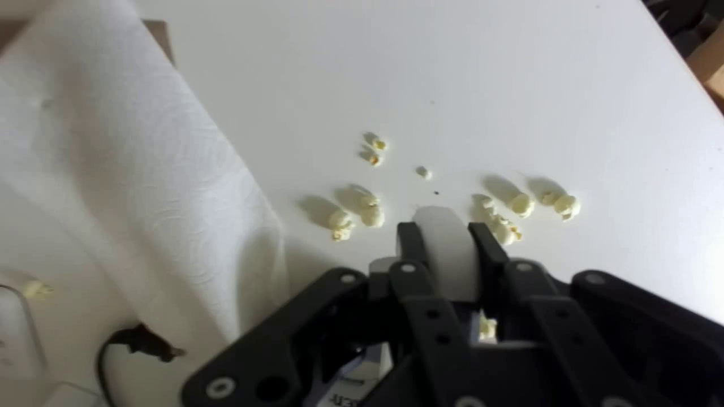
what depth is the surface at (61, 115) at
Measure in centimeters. 28.8 centimeters
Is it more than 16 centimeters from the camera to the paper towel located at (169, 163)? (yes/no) yes
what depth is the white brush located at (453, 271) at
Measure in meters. 0.145 meters
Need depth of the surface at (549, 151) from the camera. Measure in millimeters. 284 millimeters
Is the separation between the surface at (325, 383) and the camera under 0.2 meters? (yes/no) yes
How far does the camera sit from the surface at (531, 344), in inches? 3.8 inches
